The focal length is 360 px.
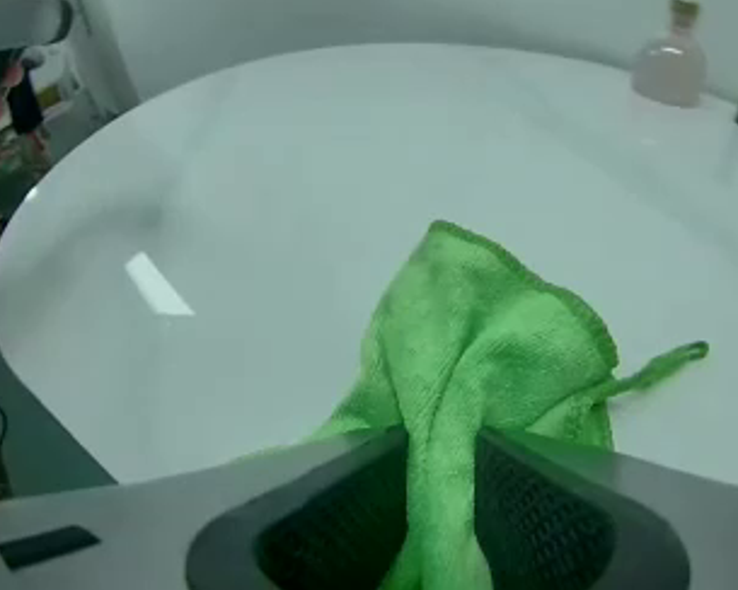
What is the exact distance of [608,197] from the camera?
0.610 feet

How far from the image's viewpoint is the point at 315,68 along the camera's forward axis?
1.386 ft

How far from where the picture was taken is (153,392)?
153 millimetres

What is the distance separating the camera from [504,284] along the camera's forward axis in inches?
5.01

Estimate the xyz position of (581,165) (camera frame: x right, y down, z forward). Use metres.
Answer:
(0.144, -0.088, 0.210)

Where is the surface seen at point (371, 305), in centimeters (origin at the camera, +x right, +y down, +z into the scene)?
(0.1, 0.5, 16.5)

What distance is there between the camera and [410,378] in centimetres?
11.9

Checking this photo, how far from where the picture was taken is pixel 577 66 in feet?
1.126

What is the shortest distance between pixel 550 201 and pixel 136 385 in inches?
9.25

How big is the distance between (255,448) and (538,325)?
11.0 centimetres

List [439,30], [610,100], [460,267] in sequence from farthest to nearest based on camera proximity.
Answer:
[439,30]
[610,100]
[460,267]

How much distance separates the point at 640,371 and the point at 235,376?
16.4 centimetres

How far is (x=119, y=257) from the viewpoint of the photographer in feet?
0.726

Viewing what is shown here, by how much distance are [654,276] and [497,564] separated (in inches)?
5.76

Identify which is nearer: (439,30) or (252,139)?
(252,139)

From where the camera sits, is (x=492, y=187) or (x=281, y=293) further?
(x=492, y=187)

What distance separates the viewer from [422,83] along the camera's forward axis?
1.118 ft
